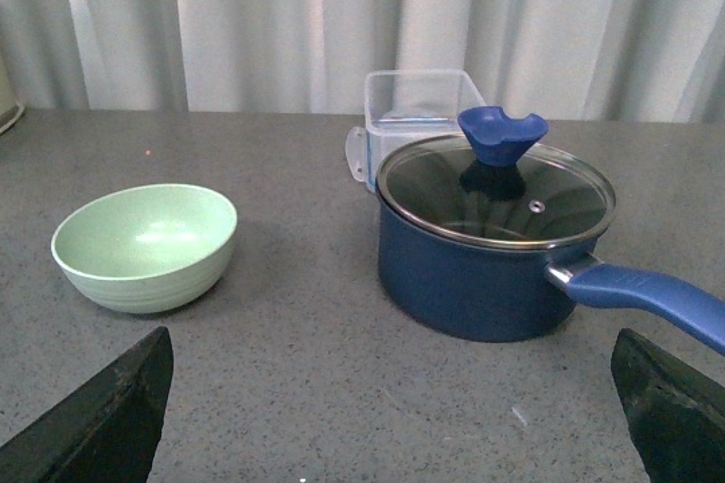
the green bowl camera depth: 449 mm
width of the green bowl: 125 mm
